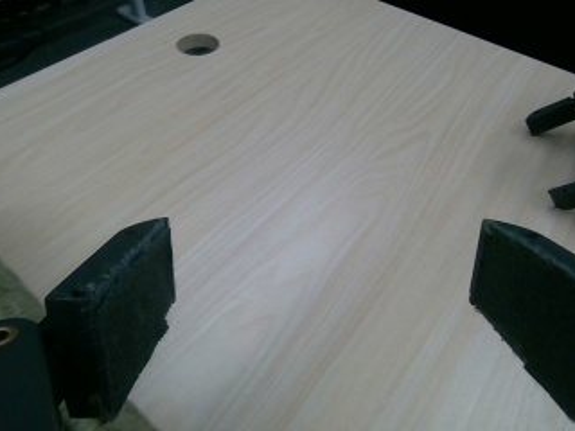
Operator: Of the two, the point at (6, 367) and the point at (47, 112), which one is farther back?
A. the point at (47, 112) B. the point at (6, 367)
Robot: A
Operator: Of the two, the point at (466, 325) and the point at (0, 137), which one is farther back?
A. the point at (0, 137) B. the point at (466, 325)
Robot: A
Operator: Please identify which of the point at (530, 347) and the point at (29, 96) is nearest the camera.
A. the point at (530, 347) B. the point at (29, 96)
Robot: A
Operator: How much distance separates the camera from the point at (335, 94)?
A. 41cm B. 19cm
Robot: A
